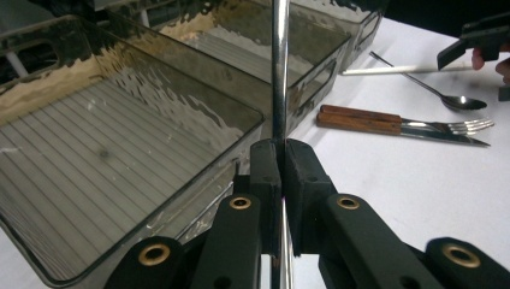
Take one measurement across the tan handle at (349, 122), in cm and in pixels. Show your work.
Physical size: about 9.8 cm
Endpoints: (316, 118), (400, 130)
Size in pixels = sqrt((400 - 316)^2 + (130 - 118)^2) = 85 px
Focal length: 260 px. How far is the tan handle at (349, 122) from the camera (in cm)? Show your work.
Depth = focal length * physical size / size in pixels = 260 * 9.8 / 85 = 30.0 cm
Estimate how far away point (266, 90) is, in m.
0.229
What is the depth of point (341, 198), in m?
0.072
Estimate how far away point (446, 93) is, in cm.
37.7
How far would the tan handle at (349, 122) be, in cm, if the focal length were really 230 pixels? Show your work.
Depth = focal length * physical size / size in pixels = 230 * 9.8 / 85 = 26.5 cm
